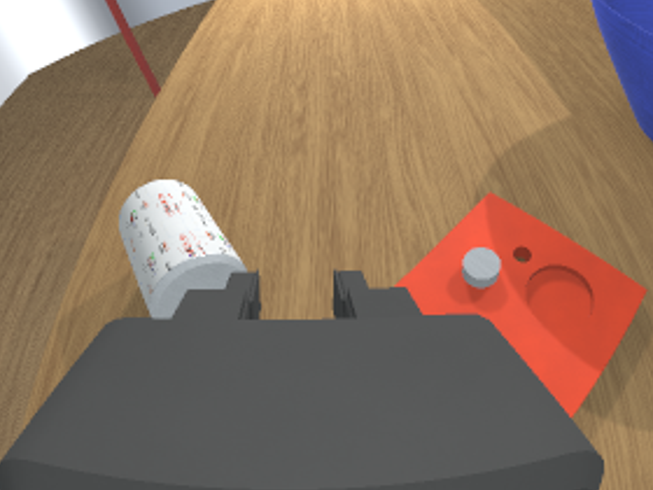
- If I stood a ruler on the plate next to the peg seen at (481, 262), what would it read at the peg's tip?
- Roughly 1.0 centimetres.
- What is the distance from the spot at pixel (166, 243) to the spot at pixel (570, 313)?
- Roughly 27.0 centimetres.
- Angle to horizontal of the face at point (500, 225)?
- Roughly 0°.
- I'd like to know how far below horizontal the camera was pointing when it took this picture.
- Roughly 50°.
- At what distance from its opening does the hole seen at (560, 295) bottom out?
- Roughly 0.6 centimetres.
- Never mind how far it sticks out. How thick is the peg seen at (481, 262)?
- Roughly 2.5 centimetres.
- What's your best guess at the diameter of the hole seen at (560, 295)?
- Roughly 5.0 centimetres.
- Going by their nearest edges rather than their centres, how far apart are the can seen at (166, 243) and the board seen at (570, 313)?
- Roughly 9.0 centimetres.
